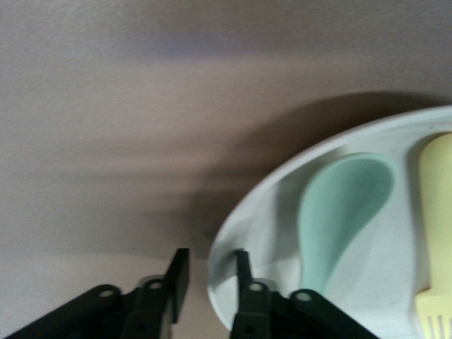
Hit the fork at column 433, row 301 sideways toward the farthest side edge of the frame. Which way is that, left or right?
[a] left [b] right
[a] left
After a horizontal flip of the image, would the fork at column 433, row 301 sit on the left side of the spoon at column 347, row 192?
[a] yes [b] no
[a] yes
For someone standing behind the camera and looking the same way, is the spoon at column 347, row 192 to their right or left?
[a] right [b] left
[a] right
